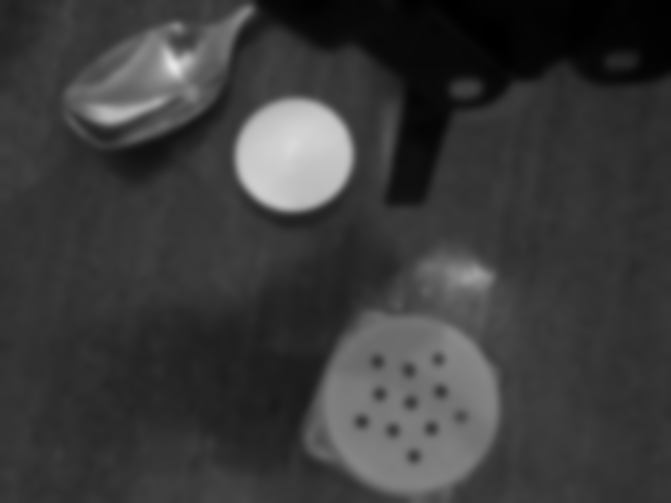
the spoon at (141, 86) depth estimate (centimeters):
30
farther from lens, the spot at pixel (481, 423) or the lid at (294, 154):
lid at (294, 154)
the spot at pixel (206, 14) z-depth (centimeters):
33
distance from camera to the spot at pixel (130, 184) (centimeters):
31
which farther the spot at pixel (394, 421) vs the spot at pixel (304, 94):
spot at pixel (304, 94)
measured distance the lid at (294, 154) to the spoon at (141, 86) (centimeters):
6
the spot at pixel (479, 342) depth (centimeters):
30
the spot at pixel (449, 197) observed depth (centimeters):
31
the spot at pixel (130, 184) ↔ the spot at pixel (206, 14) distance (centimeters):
7
